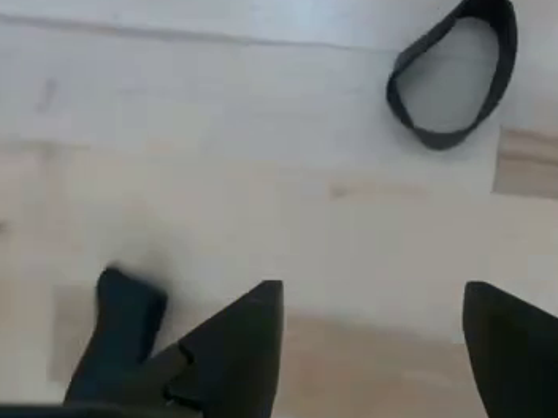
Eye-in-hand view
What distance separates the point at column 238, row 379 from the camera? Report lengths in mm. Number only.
73
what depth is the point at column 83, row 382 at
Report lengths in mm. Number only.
186
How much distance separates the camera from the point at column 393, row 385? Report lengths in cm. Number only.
18.1
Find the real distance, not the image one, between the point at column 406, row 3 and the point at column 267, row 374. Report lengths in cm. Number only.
13.5
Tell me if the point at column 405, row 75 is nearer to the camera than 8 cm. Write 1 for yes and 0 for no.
0
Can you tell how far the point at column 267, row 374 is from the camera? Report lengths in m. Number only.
0.090
